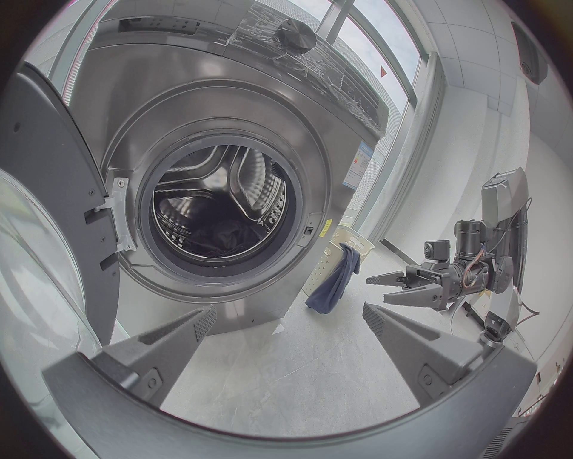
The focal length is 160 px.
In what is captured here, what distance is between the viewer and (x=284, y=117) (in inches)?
8.39

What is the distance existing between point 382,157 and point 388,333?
2161mm

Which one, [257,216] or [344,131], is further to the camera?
[257,216]

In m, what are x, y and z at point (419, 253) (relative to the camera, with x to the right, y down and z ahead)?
(1.925, 0.348, 1.799)

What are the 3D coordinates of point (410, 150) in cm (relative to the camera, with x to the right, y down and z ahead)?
(143.6, -91.5, 136.4)

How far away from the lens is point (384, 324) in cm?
6.4

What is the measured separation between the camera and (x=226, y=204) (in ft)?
1.784

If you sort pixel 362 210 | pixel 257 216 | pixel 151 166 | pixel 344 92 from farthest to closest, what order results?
1. pixel 362 210
2. pixel 257 216
3. pixel 344 92
4. pixel 151 166

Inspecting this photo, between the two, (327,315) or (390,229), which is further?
(390,229)

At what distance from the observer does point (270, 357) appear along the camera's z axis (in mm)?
468

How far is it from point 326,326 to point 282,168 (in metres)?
0.742

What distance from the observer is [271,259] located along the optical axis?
1.243 feet

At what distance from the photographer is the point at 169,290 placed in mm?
285

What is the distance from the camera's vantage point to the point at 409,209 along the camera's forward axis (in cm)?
191.1

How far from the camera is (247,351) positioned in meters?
0.459

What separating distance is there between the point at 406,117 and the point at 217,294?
2.528 metres

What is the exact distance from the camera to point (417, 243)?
182.7 centimetres

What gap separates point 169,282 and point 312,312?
66.4 cm

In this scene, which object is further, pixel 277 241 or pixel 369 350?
pixel 369 350

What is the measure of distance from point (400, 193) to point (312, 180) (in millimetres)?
2032

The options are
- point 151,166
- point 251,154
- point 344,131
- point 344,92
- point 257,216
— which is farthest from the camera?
point 257,216

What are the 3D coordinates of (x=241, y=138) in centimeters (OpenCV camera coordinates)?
(-6.5, -13.2, 20.1)

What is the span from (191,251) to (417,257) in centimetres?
262.8
